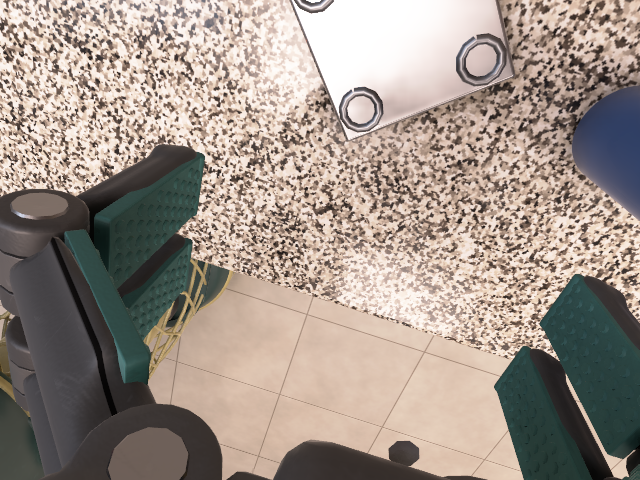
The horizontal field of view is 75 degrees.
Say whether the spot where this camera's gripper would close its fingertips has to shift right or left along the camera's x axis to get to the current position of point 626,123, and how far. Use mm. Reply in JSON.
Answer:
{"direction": "right", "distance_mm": 177}

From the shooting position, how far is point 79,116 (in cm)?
37.6

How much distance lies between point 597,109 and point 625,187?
8.1 cm

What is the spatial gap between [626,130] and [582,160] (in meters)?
0.049

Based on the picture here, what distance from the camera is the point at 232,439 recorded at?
6.379 feet

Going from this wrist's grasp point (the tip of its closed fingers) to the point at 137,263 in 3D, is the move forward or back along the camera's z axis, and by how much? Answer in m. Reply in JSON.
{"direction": "back", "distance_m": 0.034}

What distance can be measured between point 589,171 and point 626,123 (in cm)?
4.5

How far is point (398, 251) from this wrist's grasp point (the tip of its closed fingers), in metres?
0.266

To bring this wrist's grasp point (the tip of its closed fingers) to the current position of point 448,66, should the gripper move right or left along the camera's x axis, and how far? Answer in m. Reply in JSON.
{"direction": "right", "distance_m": 0.078}

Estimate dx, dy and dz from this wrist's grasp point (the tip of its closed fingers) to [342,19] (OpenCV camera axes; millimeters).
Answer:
(2, -168, 160)

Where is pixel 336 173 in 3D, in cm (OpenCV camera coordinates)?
(1.4, -5.8, 36.6)

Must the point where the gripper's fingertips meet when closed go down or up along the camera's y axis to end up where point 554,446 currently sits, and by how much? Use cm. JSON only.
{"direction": "down", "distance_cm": 4.1}

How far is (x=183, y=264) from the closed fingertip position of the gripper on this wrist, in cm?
5.8

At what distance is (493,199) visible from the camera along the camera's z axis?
35.7cm

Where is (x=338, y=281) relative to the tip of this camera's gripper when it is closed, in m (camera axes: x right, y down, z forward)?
(0.005, 0.029, 0.285)

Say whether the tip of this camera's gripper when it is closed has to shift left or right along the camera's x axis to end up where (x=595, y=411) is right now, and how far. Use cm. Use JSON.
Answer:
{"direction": "right", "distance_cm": 5.2}

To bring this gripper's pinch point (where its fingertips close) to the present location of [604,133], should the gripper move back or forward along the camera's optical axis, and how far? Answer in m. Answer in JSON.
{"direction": "forward", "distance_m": 0.144}

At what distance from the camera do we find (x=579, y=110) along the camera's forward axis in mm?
315

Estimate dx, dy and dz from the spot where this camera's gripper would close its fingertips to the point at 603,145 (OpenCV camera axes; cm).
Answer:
(17.2, -7.5, 14.1)

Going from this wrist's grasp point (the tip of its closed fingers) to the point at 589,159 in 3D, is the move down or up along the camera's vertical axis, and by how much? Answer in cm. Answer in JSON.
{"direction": "up", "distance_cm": 6.9}
